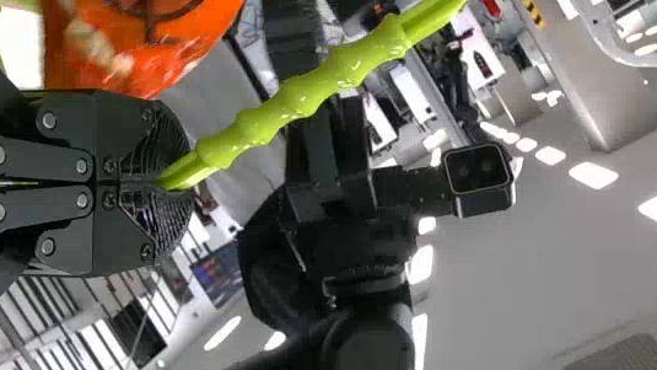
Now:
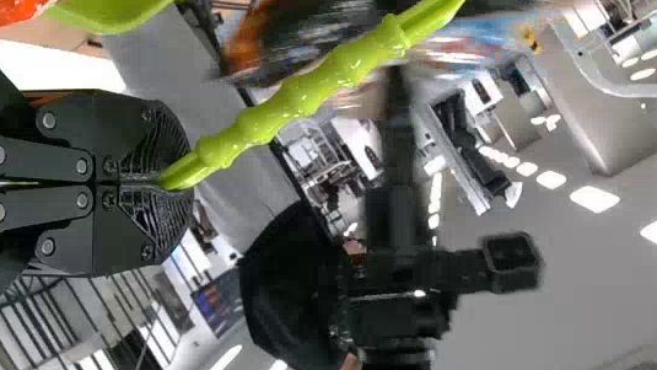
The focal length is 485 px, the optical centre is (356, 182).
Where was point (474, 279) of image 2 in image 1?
moved
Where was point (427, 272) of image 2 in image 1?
moved
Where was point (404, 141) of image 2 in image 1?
moved
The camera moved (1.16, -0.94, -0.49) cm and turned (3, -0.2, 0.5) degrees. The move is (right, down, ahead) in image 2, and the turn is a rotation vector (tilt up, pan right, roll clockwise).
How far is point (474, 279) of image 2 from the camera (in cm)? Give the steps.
Match in image 1: it moved, so can't triangulate
Depth ~ 36.8 cm
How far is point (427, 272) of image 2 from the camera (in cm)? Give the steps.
Match in image 1: it moved, so can't triangulate
Depth ~ 37.2 cm
